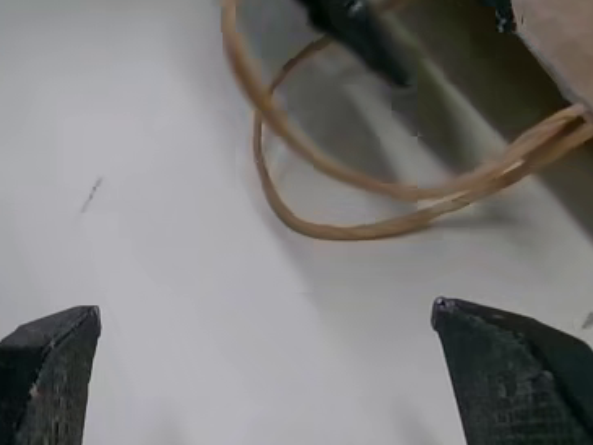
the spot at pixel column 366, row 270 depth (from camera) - 188 millimeters
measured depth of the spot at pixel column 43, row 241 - 187 millimeters
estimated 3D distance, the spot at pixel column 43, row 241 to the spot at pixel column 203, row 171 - 56 millimeters
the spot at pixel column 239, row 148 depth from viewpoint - 214 millimeters
